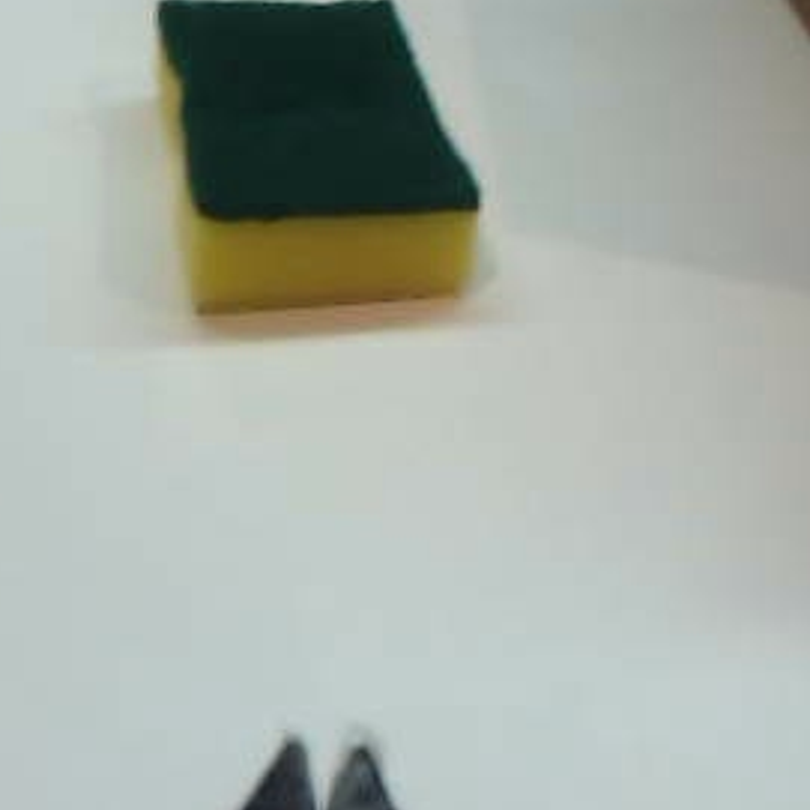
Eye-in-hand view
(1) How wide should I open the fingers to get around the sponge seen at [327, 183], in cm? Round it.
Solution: 7
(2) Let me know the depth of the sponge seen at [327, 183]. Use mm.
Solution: 323
